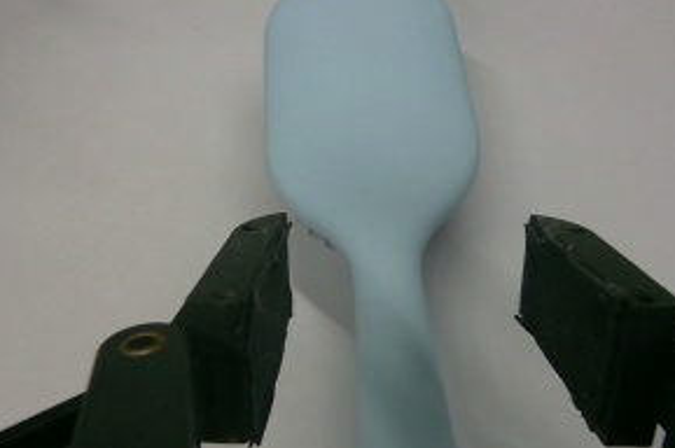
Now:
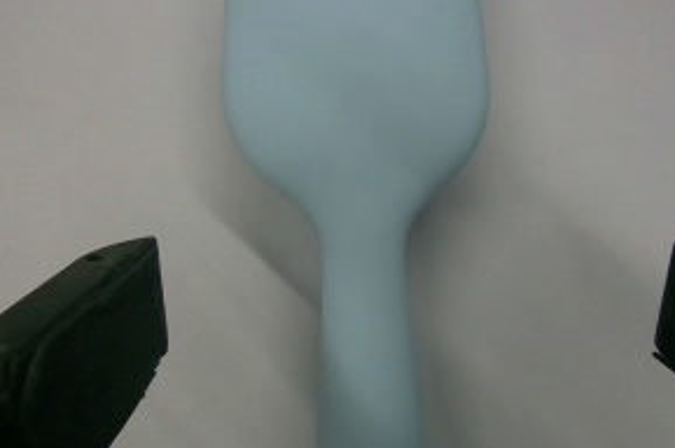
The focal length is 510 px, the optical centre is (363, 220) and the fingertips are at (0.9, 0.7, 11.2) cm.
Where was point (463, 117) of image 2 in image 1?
[460, 160]
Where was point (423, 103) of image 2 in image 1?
[425, 148]
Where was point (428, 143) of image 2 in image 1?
[432, 178]
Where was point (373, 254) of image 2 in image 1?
[395, 268]
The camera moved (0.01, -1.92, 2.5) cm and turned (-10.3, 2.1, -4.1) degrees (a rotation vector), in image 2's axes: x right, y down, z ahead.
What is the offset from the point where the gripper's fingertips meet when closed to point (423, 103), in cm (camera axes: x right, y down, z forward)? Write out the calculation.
Match in image 1: (425, 148)
Lens distortion: small
Corrected for the turn = (425, 148) rotated by (10.3, -2.1, 4.1) degrees = (417, 56)
Parallax in y = 56 - 103 = -47 px
Pixels from centre = 56 - 220 = -164 px
Depth = (focal length · move down - pixels from centre · move ahead) / parallax = (510 · (-1.92) - (-164) · 2.5) / (-47) = (-979.2 - (-410)) / (-47) = -569.2 / (-47) = 12.1 cm
Right of the camera = (x - centre x) · depth / focal length = (423 - 363) · 12.1 / 510 = 1.4 cm
Down from the camera = (y - centre y) · depth / focal length = (103 - 220) · 12.1 / 510 = -2.8 cm
Offset = (right, down, depth) - fingertips = (1.4, -2.8, 12.1) - (0.9, 0.7, 11.2) = (0.5, -3.5, 0.9) cm
Between the fingers? no
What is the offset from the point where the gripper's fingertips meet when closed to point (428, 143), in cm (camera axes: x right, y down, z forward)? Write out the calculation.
Match in image 1: (432, 178)
Lens distortion: small
Corrected for the turn = (432, 178) rotated by (10.3, -2.1, 4.1) degrees = (421, 88)
Parallax in y = 88 - 143 = -55 px
Pixels from centre = 88 - 220 = -132 px
Depth = (focal length · move down - pixels from centre · move ahead) / parallax = (510 · (-1.92) - (-132) · 2.5) / (-55) = (-979.2 - (-330)) / (-55) = -649.2 / (-55) = 11.8 cm
Right of the camera = (x - centre x) · depth / focal length = (428 - 363) · 11.8 / 510 = 1.5 cm
Down from the camera = (y - centre y) · depth / focal length = (143 - 220) · 11.8 / 510 = -1.8 cm
Offset = (right, down, depth) - fingertips = (1.5, -1.8, 11.8) - (0.9, 0.7, 11.2) = (0.6, -2.5, 0.6) cm
Between the fingers? no
